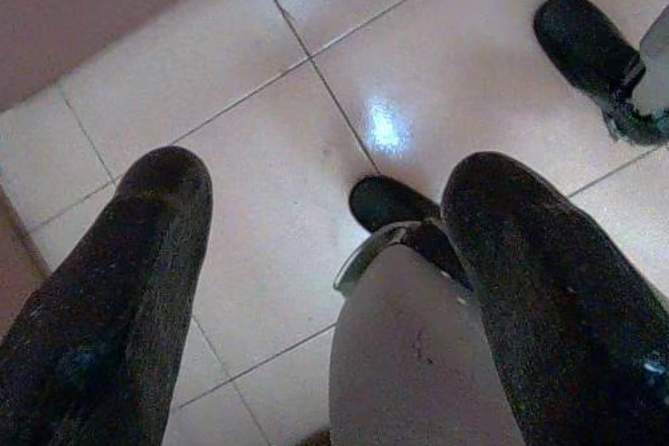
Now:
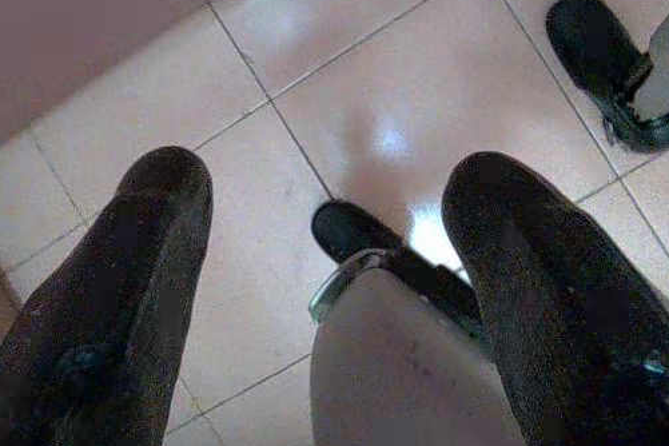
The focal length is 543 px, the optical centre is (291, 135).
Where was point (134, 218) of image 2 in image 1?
on the gripper
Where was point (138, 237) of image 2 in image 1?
on the gripper
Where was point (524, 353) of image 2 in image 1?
on the gripper
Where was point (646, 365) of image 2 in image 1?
on the gripper
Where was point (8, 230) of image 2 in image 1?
[36, 187]
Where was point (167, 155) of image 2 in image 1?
on the gripper
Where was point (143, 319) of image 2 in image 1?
on the gripper
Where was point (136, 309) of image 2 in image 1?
on the gripper
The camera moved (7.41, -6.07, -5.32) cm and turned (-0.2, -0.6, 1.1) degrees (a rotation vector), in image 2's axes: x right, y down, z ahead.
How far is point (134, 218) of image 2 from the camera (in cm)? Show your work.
Match in image 1: it moves with the camera, so can't triangulate
Depth ≈ 7.6 cm
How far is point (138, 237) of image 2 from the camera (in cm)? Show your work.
Match in image 1: it moves with the camera, so can't triangulate
Depth ≈ 7.2 cm
